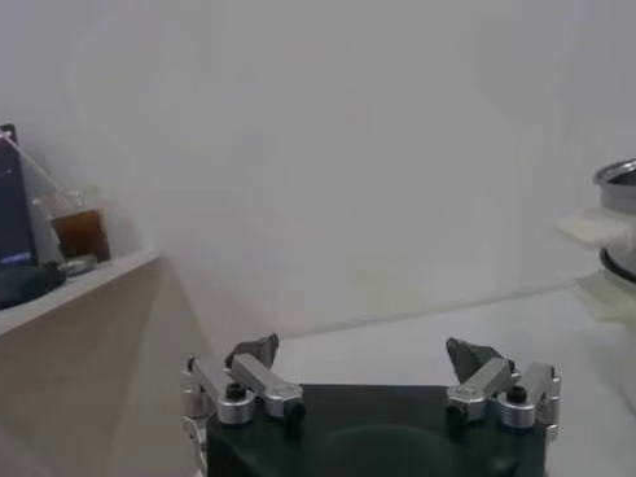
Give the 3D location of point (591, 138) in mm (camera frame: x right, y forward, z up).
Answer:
(417, 617, 153)

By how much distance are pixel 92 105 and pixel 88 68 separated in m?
0.059

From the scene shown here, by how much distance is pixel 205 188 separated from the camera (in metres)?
0.732

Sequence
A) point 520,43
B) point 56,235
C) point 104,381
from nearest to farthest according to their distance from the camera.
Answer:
point 520,43 → point 56,235 → point 104,381

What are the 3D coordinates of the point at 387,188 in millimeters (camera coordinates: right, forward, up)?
(114, 683, 80)

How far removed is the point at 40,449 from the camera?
90.4cm

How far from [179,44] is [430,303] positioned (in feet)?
1.918

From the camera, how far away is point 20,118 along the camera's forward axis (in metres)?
0.758

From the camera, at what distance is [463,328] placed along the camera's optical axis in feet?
2.061

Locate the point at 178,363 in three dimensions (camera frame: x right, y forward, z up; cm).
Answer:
(-26.1, 81.7, -23.4)

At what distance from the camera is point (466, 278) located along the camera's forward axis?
2.275ft

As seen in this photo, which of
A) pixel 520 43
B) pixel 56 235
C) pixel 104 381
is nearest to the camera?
pixel 520 43

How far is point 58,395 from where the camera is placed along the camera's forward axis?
0.868 meters

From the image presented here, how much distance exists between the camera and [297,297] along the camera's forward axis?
746mm

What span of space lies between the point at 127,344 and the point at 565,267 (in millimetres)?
788

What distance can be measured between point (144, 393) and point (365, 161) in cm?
60.7

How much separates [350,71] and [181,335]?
0.546m

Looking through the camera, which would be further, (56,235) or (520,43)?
(56,235)

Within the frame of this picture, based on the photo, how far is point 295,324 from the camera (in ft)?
2.486

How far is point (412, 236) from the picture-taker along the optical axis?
2.273 ft

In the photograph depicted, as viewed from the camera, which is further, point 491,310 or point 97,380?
point 97,380

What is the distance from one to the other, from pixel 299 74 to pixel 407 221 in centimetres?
28.7

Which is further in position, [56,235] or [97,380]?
[97,380]
